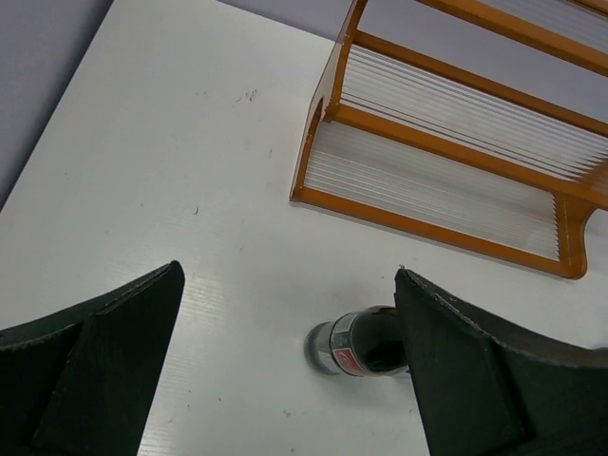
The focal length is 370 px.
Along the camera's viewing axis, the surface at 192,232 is 49cm out.
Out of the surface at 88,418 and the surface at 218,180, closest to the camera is the surface at 88,418.
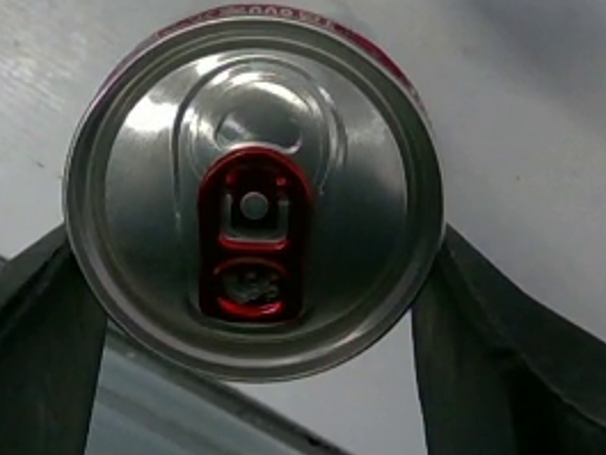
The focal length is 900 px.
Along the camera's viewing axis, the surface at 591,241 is 30cm out.
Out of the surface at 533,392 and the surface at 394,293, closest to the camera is the surface at 533,392.
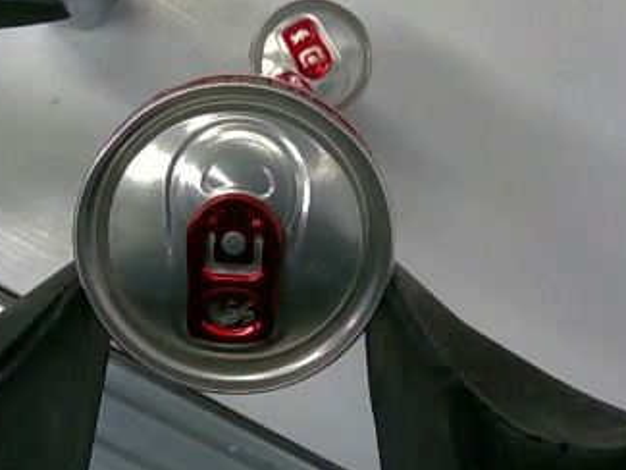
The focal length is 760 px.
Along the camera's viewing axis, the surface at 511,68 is 45cm out.
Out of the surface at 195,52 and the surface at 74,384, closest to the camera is the surface at 74,384.
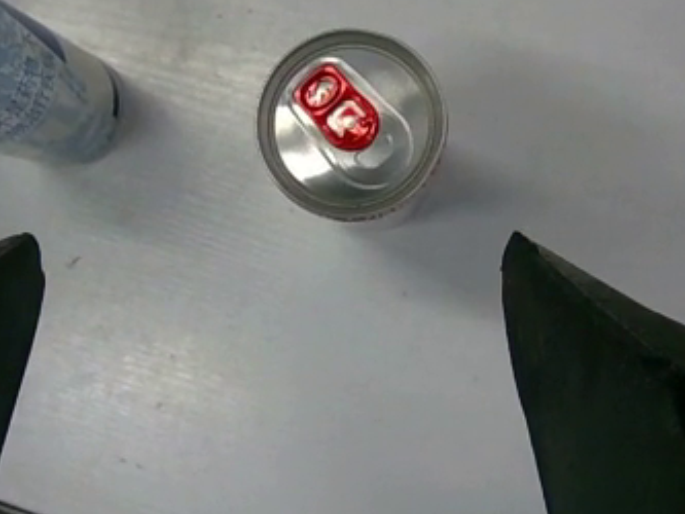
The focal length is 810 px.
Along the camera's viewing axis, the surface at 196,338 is 35cm out.
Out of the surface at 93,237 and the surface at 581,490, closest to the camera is the surface at 581,490.
